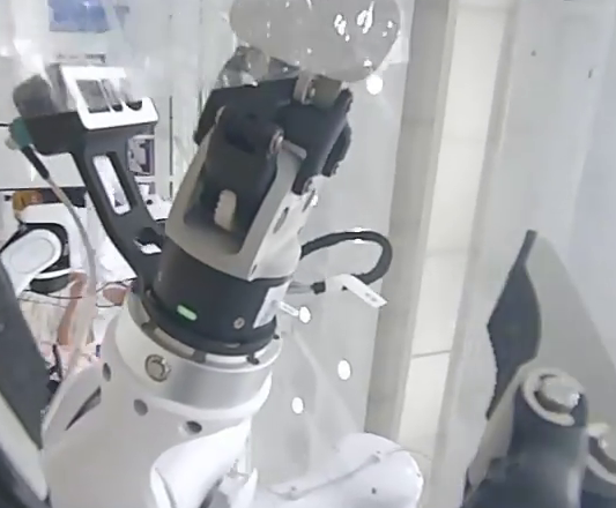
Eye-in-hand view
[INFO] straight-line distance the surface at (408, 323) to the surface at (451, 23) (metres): 4.47
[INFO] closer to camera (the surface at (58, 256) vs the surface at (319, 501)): surface at (319, 501)
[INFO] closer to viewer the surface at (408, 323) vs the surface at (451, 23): surface at (451, 23)
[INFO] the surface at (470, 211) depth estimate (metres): 8.60
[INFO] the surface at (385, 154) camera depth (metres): 8.80
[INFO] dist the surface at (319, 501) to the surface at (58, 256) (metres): 1.57
